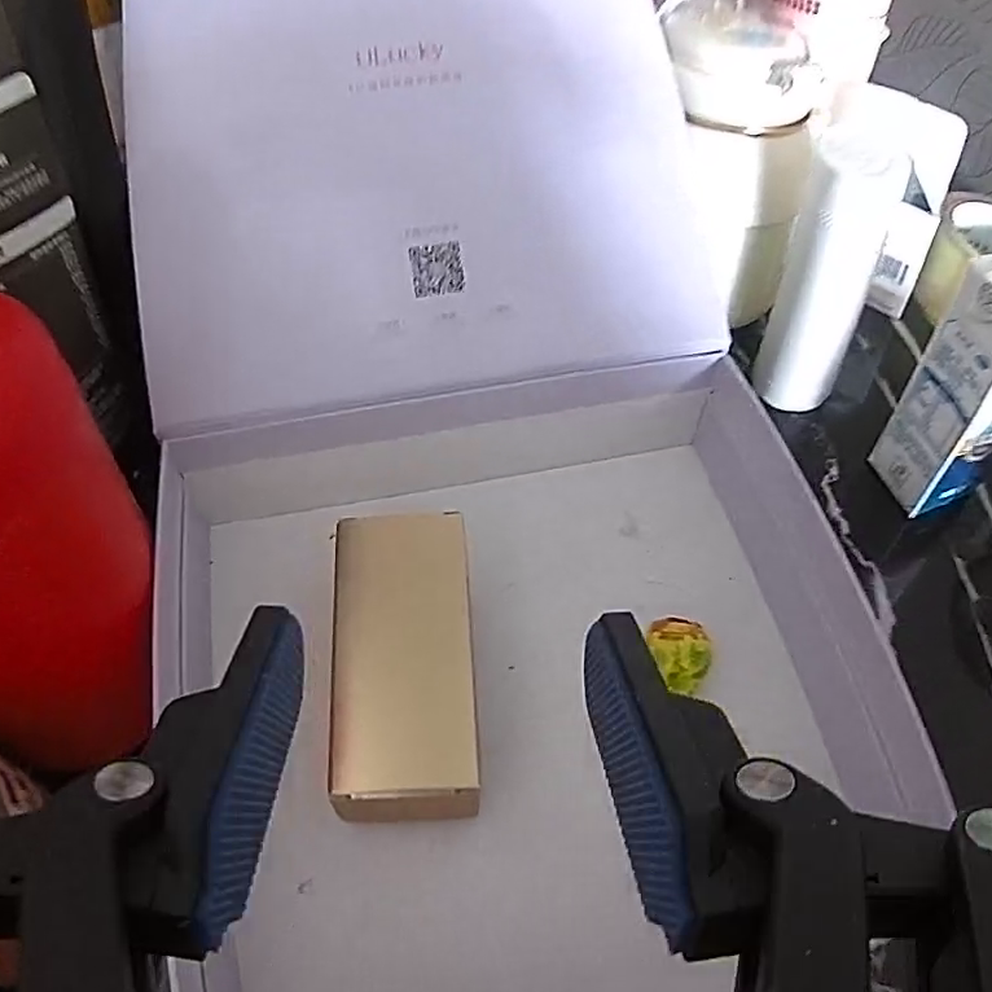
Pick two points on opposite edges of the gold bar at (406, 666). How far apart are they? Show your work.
True size ≈ 4.4 cm
Endpoints: (332, 670), (473, 664)
Size in the image = √((473 - 332)² + (670 - 664)²) = 141 px
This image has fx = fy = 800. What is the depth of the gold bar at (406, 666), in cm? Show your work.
Depth = focal length · true size / size in the image = 800 · 4.4 / 141 = 25.0 cm
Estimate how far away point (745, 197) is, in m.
0.32
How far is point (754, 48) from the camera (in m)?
0.29
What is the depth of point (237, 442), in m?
0.29
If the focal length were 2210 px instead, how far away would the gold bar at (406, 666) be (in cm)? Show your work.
Depth = focal length · true size / size in the image = 2210 · 4.4 / 141 = 69.0 cm
